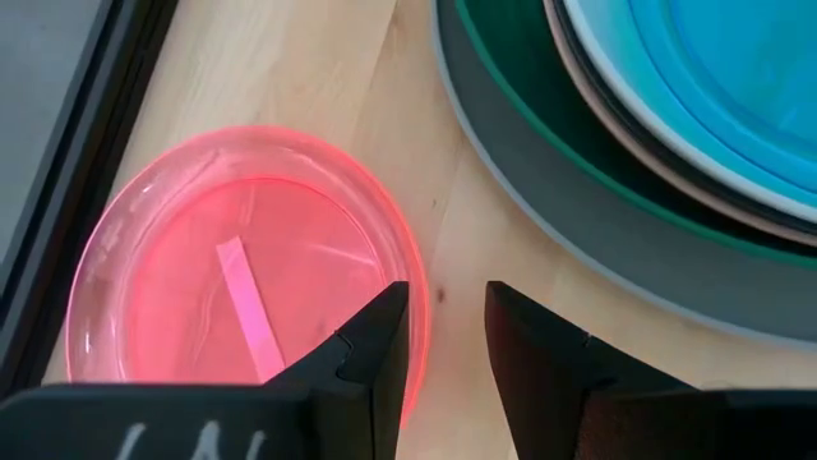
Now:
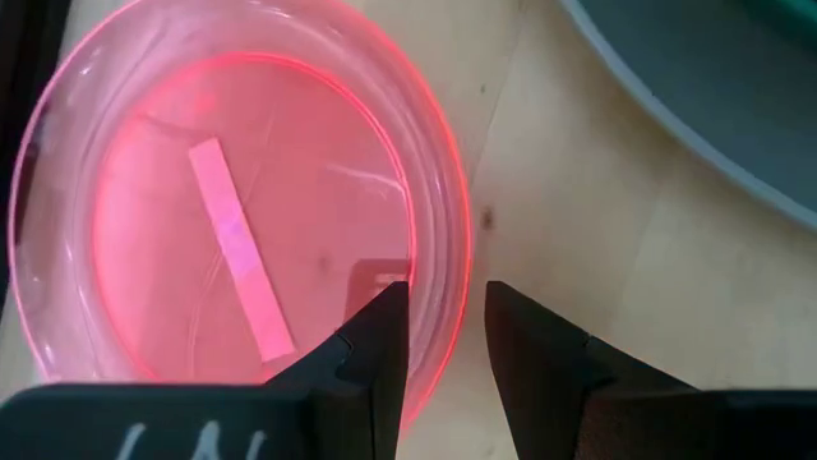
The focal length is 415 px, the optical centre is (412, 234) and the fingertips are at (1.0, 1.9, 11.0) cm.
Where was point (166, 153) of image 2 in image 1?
[198, 249]
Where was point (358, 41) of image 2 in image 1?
[345, 172]
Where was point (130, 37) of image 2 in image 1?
[182, 167]
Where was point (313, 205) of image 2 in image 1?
[312, 284]
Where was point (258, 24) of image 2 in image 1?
[278, 158]
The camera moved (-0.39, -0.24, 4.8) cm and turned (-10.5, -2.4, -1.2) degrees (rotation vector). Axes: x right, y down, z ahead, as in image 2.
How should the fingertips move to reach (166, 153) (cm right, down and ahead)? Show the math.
Match in image 1: (198, 249)
Lens distortion: small
Without the rotation = (198, 249) rotated by (10.5, 2.4, 1.2) degrees = (218, 169)
Disparity in x = 218 - 166 = 52 px
Pixels from centre = 218 - 412 = -194 px
Depth = (focal length · move right - pixels from centre · move ahead) / disparity = (415 · (-0.39) - (-194) · 4.8) / 52 = (-161.85 - (-931.2)) / 52 = 769.35 / 52 = 14.8 cm
Right of the camera = (x - centre x) · depth / focal length = (166 - 412) · 14.8 / 415 = -8.8 cm
Down from the camera = (y - centre y) · depth / focal length = (153 - 234) · 14.8 / 415 = -2.9 cm
From the fingertips = (right, down, depth) - fingertips = (-8.8, -2.9, 14.8) - (1.0, 1.9, 11.0) = (-9.8, -4.8, 3.8) cm
Between the fingers? no
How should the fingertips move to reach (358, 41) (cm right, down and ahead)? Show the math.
Match in image 1: (345, 172)
Lens distortion: small
Without the rotation = (345, 172) rotated by (10.5, 2.4, 1.2) degrees = (362, 90)
Disparity in y = 90 - 41 = 49 px
Pixels from centre = 90 - 234 = -144 px
Depth = (focal length · move down - pixels from centre · move ahead) / disparity = (415 · (-0.24) - (-144) · 4.8) / 49 = (-99.6 - (-691.2)) / 49 = 591.6 / 49 = 12.1 cm
Right of the camera = (x - centre x) · depth / focal length = (358 - 412) · 12.1 / 415 = -1.6 cm
Down from the camera = (y - centre y) · depth / focal length = (41 - 234) · 12.1 / 415 = -5.6 cm
From the fingertips = (right, down, depth) - fingertips = (-1.6, -5.6, 12.1) - (1.0, 1.9, 11.0) = (-2.6, -7.5, 1.1) cm
Between the fingers? no
